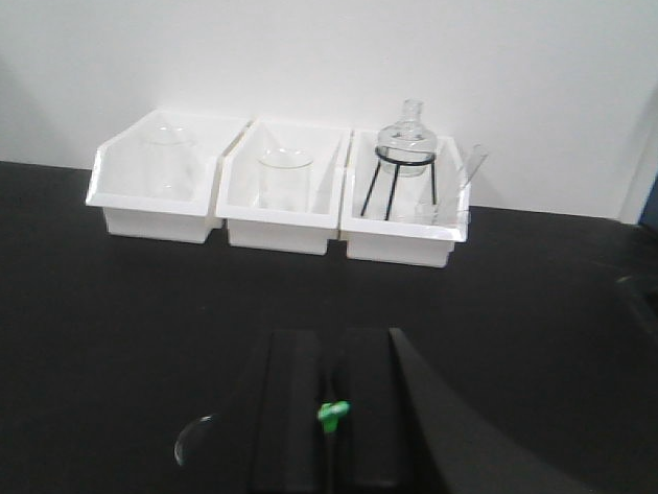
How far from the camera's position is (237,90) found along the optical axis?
78.9 centimetres

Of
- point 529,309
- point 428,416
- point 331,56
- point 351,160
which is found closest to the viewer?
point 428,416

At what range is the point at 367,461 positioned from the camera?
2.89 inches

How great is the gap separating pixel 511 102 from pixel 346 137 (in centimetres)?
25.1

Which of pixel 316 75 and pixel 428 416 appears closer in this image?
pixel 428 416

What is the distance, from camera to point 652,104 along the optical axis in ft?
2.46

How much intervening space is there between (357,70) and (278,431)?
0.74 meters

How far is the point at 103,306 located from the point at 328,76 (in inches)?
17.78

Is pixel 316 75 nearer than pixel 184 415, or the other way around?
pixel 184 415

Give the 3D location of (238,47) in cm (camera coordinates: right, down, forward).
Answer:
(-13.4, -29.6, 75.7)

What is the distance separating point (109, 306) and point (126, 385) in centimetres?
12.6

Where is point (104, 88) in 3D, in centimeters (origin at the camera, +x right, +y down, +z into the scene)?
(-35.1, -24.9, 80.5)

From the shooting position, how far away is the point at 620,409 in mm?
475

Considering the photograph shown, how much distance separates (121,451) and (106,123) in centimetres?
59.6

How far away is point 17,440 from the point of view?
1.327ft

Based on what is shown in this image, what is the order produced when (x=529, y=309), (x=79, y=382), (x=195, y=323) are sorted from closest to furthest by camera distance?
(x=79, y=382) → (x=195, y=323) → (x=529, y=309)

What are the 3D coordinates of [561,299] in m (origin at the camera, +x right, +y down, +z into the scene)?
(0.279, 0.063, 0.625)

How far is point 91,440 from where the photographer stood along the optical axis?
409 millimetres

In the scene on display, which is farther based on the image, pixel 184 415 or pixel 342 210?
pixel 342 210

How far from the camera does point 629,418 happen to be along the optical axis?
466 mm

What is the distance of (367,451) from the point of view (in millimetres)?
75

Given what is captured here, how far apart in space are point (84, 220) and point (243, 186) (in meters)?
0.24

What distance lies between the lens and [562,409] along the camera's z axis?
470 millimetres
